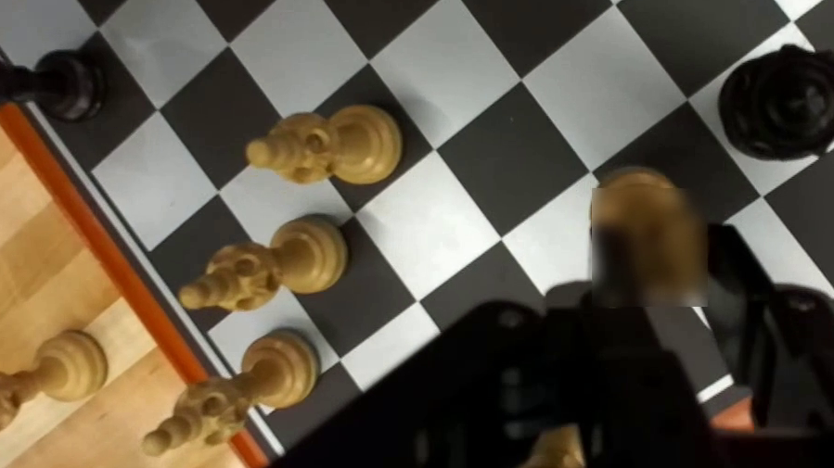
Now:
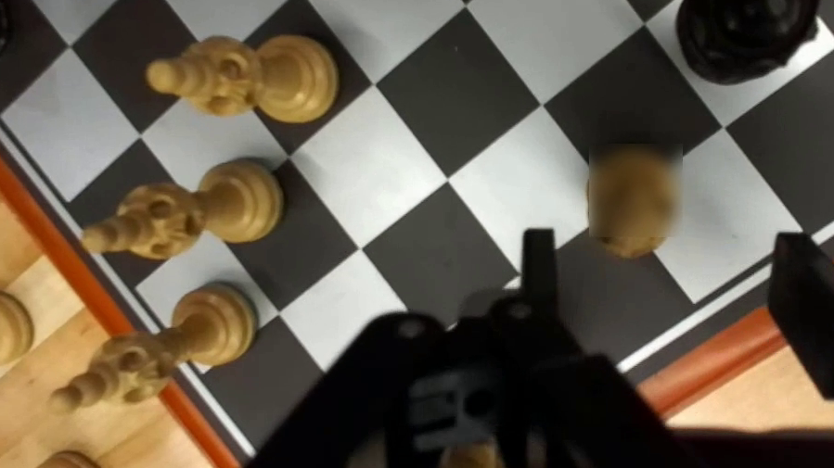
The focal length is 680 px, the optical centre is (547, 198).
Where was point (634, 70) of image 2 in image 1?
[677, 142]
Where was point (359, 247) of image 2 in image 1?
[417, 300]
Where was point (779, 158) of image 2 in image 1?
[814, 226]
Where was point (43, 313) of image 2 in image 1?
[117, 352]
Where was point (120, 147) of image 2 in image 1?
[199, 202]
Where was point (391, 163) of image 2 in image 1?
[449, 223]
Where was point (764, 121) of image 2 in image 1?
[802, 193]
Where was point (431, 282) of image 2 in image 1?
hidden
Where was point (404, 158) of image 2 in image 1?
[461, 219]
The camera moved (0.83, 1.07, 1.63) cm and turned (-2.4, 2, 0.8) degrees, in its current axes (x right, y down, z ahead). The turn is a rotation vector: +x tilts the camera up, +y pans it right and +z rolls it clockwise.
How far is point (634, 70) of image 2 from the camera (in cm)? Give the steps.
Same point in image 1: (677, 142)
Lens distortion: small
With the camera's turn undone = (677, 142) rotated by (2.4, -2, -0.8) degrees = (652, 112)
Disparity in y = 112 − 70 = 42 px
Pixels from centre = 112 − 198 = -86 px
Depth = (focal length × move down − pixels from centre × move ahead) / disparity = (680 × 1.07 − (-86) × 1.63) / 42 = (727.6 − (-140.18)) / 42 = 867.78 / 42 = 20.7 cm
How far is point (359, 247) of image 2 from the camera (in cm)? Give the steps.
Same point in image 1: (417, 300)
Lens distortion: small
With the camera's turn undone = (417, 300) rotated by (2.4, -2, -0.8) degrees = (394, 274)
Disparity in x = 394 − 359 = 35 px
Pixels from centre = 394 − 547 = -153 px
Depth = (focal length × move right − pixels from centre × move ahead) / disparity = (680 × 0.83 − (-153) × 1.63) / 35 = (564.4 − (-249.39)) / 35 = 813.79 / 35 = 23.3 cm
